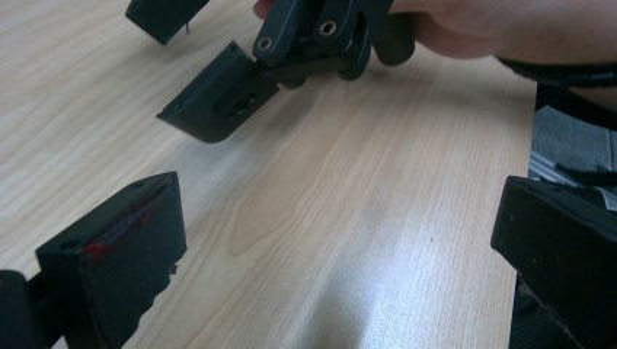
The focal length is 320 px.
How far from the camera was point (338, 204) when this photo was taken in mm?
163

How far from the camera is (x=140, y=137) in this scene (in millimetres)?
162

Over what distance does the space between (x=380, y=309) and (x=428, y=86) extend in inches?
6.59

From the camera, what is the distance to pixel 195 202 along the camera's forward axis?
0.148 m

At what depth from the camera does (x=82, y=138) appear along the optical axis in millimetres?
154

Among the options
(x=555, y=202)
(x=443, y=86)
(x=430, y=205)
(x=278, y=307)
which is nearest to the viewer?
(x=555, y=202)

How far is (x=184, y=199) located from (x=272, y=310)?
0.065 meters

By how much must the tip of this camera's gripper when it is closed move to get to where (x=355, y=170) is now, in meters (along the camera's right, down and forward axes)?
(0.017, -0.010, 0.064)

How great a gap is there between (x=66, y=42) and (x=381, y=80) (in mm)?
202

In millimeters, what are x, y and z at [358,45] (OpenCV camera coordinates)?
(16, -41, 99)

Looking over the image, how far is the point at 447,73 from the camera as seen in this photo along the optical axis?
248 mm

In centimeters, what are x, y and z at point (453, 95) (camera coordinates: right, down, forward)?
(10.8, -5.9, 23.4)

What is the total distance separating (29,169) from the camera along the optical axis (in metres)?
0.141

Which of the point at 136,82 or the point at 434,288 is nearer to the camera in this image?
the point at 434,288

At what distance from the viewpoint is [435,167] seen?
0.627ft

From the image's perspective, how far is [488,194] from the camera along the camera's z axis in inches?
7.40

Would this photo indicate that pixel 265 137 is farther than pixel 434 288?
Yes

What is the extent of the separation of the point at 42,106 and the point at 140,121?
0.047m

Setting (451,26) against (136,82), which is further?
(136,82)

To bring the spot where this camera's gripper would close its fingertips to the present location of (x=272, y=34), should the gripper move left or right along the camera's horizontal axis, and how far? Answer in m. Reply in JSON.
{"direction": "left", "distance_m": 0.021}

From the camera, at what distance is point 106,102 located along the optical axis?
169 mm

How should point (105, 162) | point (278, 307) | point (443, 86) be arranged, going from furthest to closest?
point (443, 86)
point (105, 162)
point (278, 307)

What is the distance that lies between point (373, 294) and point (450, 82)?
18.0cm

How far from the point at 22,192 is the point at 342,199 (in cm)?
14.4

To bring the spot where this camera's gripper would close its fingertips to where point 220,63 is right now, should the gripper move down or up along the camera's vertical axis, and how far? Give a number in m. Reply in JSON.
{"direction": "up", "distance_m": 0.045}

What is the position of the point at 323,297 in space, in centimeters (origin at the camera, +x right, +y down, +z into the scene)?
(0.6, 5.3, 13.6)

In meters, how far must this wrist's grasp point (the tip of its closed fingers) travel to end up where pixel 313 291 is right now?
0.050
